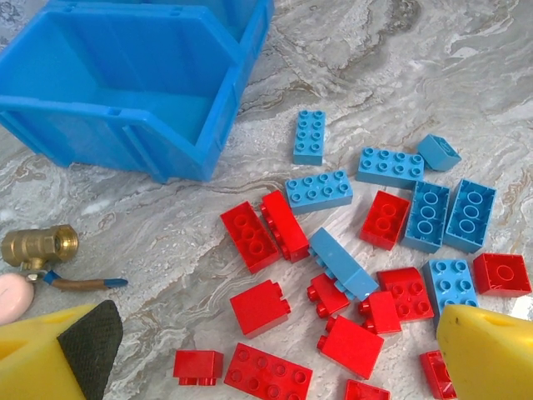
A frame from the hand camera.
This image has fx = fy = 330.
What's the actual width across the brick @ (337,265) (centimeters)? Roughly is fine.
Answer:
2cm.
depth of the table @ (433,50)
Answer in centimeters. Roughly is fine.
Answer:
44cm.
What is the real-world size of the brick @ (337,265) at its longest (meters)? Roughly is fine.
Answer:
0.07m.
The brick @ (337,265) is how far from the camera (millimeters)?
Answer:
260mm.
